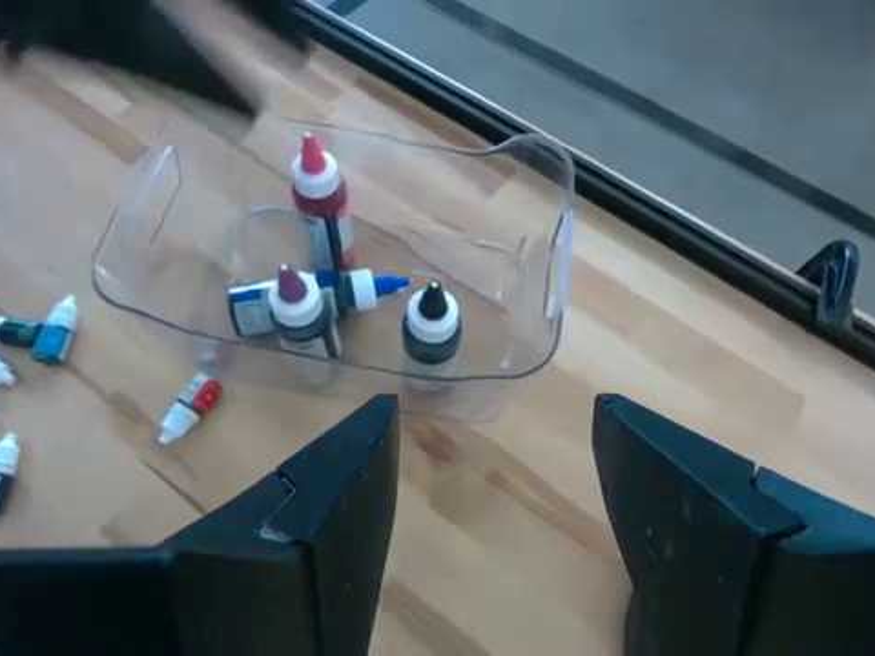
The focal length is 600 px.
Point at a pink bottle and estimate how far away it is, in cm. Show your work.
Location: (319, 184)
Opposite edges: (296, 206), (345, 198)
Span in the image = √((345 − 296)² + (206 − 198)²) = 50 px
Physical span ≈ 2.7 cm
Depth = focal length × physical span / span in the image = 600 × 2.7 / 50 = 32.4 cm
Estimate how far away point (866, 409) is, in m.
0.415
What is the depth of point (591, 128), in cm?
168.3
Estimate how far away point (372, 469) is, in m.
0.081
